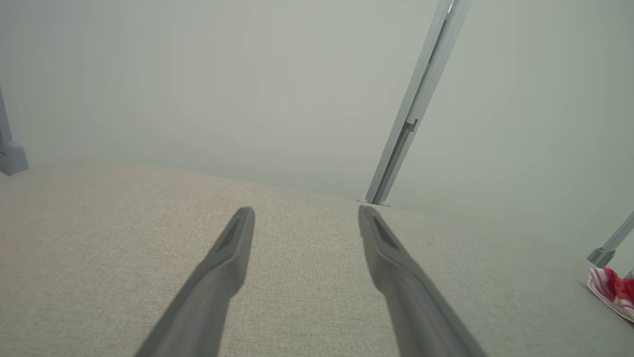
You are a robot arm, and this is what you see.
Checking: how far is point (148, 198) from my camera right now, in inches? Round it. 13 inches.
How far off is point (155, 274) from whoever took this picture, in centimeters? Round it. Around 22 centimeters.
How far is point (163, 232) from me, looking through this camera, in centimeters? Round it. I'd say 27 centimeters.
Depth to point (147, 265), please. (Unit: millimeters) Looks like 228 millimeters.
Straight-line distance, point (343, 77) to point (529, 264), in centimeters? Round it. Looks like 54 centimeters.
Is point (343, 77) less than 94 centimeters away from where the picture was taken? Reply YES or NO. YES
